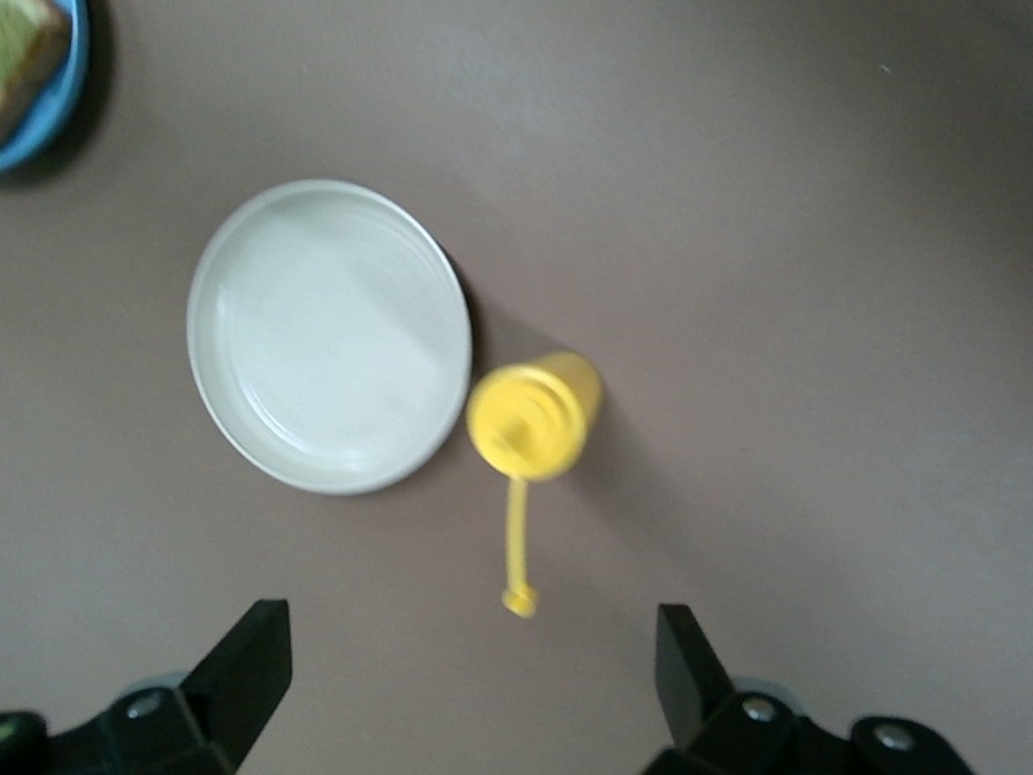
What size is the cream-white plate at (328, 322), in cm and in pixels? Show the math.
Real span ≈ 20.1 cm
Opposite edges: (329, 181), (329, 493)
Apparent span = 493 − 181 = 312 px
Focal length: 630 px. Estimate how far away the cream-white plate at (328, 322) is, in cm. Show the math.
Depth = focal length × real span ÷ apparent span = 630 × 20.1 ÷ 312 = 40.6 cm
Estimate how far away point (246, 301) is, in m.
0.42
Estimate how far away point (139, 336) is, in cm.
45.8
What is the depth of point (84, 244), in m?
0.46
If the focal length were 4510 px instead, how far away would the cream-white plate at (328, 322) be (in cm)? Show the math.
Depth = focal length × real span ÷ apparent span = 4510 × 20.1 ÷ 312 = 290.5 cm
